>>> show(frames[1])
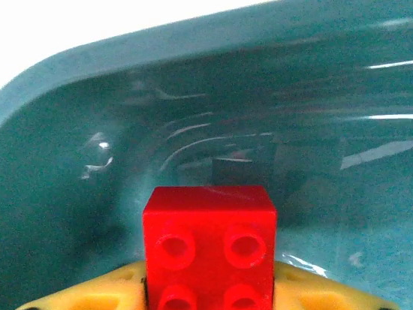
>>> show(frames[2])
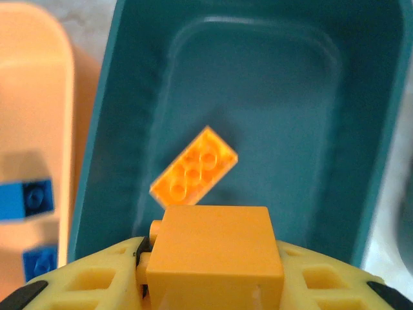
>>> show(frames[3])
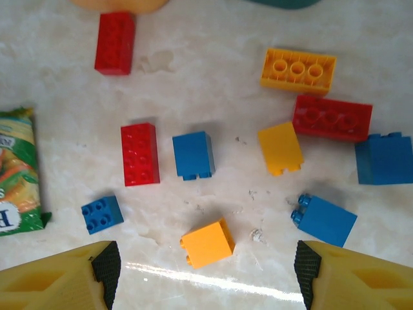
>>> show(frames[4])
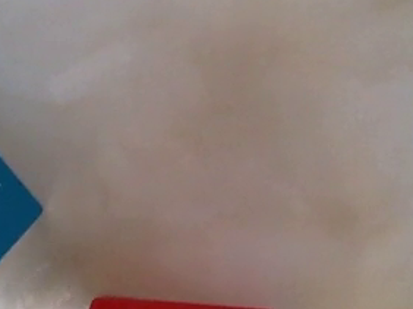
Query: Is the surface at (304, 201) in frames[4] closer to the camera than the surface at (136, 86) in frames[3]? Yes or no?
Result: yes
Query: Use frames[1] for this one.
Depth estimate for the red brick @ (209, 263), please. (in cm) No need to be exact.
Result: 7
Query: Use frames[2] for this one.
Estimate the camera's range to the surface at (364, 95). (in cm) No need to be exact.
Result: 15
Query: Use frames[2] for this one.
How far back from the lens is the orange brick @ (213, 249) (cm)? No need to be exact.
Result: 7
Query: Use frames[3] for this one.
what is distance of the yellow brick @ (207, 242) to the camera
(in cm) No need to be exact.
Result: 23
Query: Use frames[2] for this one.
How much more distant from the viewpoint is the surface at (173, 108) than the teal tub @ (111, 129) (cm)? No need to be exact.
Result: 4
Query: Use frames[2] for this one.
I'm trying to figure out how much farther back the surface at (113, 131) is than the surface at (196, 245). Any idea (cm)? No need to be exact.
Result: 10
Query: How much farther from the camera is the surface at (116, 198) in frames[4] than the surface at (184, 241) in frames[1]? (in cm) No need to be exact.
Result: 2
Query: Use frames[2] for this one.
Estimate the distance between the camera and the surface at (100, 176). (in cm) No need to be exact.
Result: 17
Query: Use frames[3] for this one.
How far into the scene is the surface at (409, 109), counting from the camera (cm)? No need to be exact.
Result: 23
